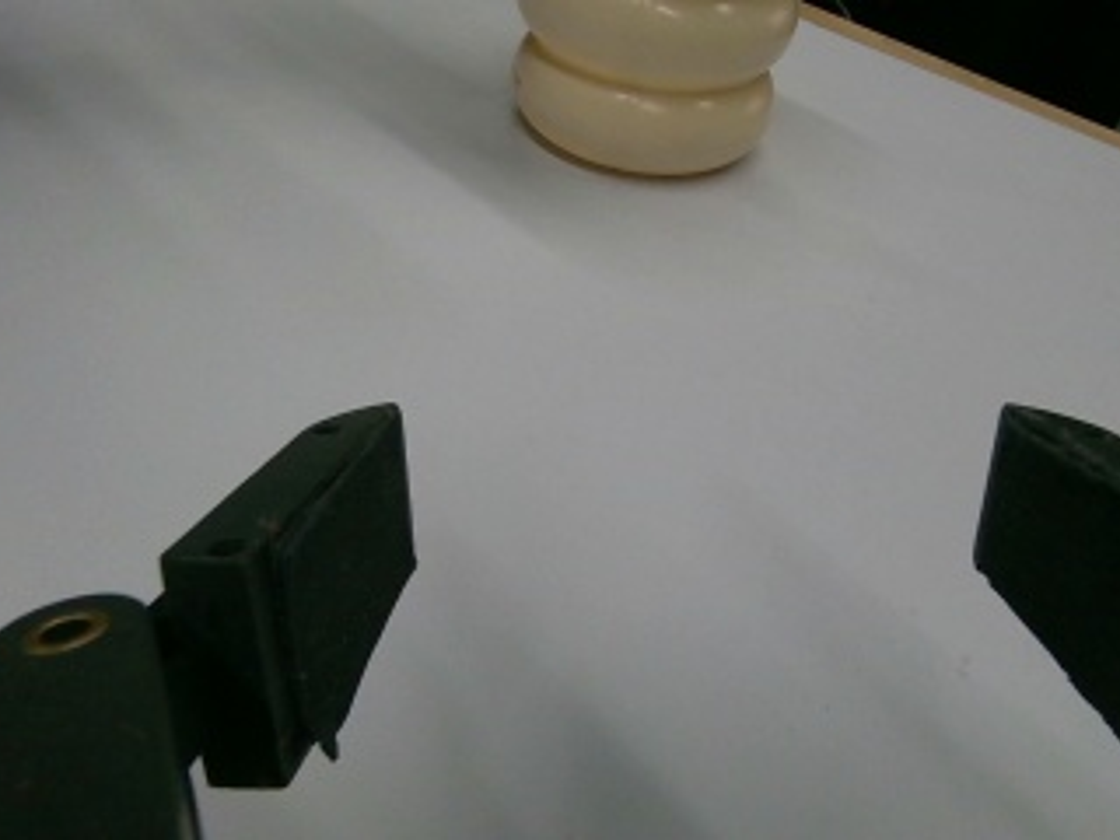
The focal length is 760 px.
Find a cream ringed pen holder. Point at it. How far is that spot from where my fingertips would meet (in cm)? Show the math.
Where the fingertips would meet: pixel (688, 478), depth ≈ 11.2 cm
Cream ringed pen holder: pixel (642, 71), depth ≈ 25.3 cm
Forward = object depth - fingertip depth = 25.3 - 11.2 = 14.1 cm
Right of the fingertips ≈ -0.4 cm
Down from the fingertips ≈ -12.5 cm
Distance = √(forward² + right² + down²) = √(14.1² + (-0.4)² + (-12.5)²) = 18.8 cm
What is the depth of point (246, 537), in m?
0.068
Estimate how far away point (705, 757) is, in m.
0.137
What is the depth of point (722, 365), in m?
0.214
